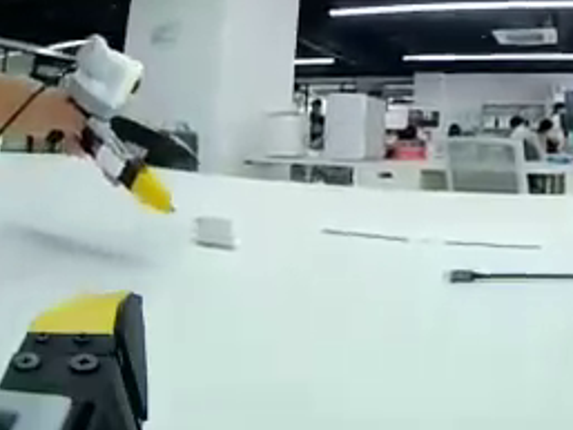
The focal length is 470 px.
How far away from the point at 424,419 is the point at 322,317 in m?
0.152

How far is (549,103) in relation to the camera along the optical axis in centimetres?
467.2

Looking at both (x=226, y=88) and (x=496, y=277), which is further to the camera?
(x=226, y=88)

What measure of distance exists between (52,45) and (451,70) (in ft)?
17.948

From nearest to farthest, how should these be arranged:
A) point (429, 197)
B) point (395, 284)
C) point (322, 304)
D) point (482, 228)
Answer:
point (322, 304)
point (395, 284)
point (482, 228)
point (429, 197)

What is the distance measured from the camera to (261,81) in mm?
3569

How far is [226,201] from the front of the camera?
3.199 feet

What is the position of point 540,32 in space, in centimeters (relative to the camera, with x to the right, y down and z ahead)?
(278.9, -197.7, 437.1)

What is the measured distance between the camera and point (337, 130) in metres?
2.863

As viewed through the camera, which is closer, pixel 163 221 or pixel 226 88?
pixel 163 221

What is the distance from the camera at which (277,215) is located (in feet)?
2.702

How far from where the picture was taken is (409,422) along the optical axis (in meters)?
0.203

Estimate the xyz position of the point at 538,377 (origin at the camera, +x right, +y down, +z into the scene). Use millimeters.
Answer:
(130, 98, 226)

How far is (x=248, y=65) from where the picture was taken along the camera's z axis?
11.240ft

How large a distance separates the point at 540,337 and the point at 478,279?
147 millimetres

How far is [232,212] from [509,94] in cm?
498.8

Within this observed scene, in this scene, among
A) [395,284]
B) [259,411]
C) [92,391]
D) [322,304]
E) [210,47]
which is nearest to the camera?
[92,391]

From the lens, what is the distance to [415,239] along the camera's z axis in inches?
24.48

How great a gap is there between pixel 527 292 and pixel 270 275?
0.238 m

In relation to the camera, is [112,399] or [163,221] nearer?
[112,399]

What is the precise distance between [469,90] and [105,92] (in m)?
5.265

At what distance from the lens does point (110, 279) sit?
0.410 meters

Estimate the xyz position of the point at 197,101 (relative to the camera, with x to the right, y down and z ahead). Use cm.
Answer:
(-65.7, -77.8, 328.5)
